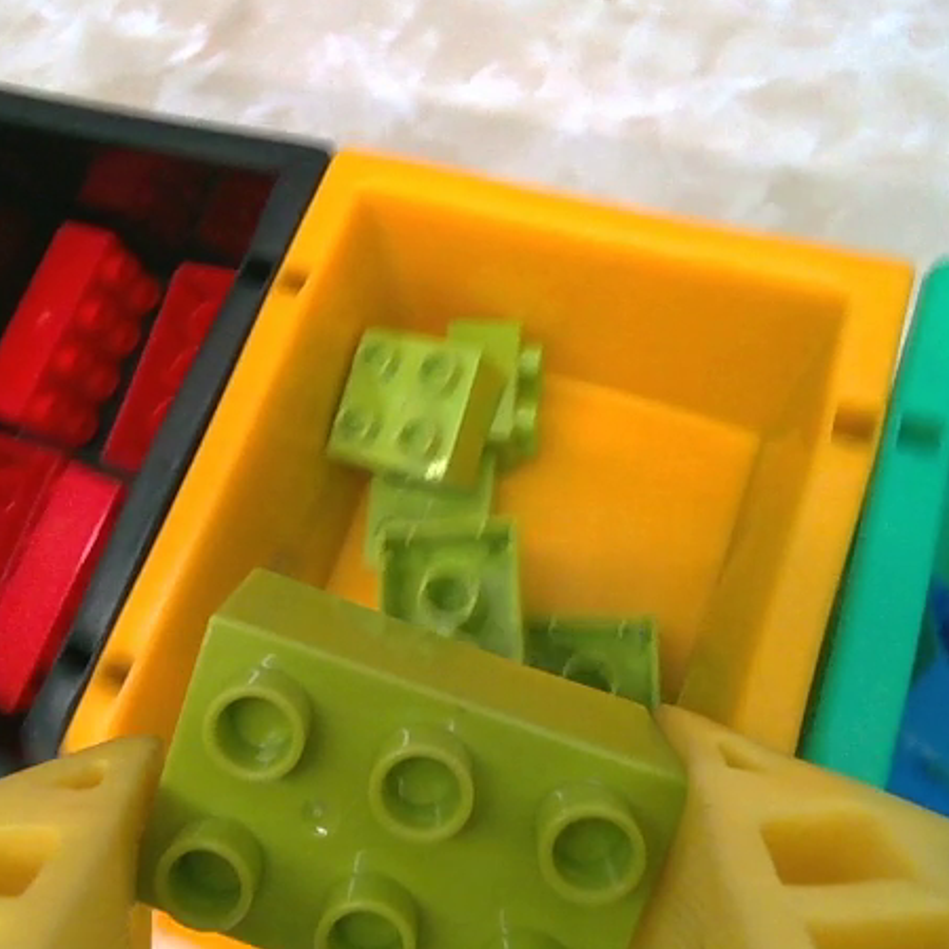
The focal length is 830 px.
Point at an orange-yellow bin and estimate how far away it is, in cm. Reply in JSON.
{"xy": [718, 376], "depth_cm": 19.7}
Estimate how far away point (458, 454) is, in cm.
18.9
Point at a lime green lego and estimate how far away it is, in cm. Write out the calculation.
Pixel: (384, 791)
Endpoints: (177, 732), (650, 889)
Size in the image = √((650 − 177)² + (889 − 732)²) = 498 px
Real size ≈ 4.5 cm
Depth = focal length × real size / size in the image = 830 × 4.5 / 498 = 7.5 cm
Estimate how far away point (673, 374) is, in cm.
20.5
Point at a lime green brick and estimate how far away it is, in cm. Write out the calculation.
Pixel: (450, 572)
Endpoints: (380, 590), (517, 590)
Size in the image = 517 − 380 = 137 px
Real size ≈ 3.1 cm
Depth = focal length × real size / size in the image = 830 × 3.1 / 137 = 18.8 cm
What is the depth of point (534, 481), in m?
0.230
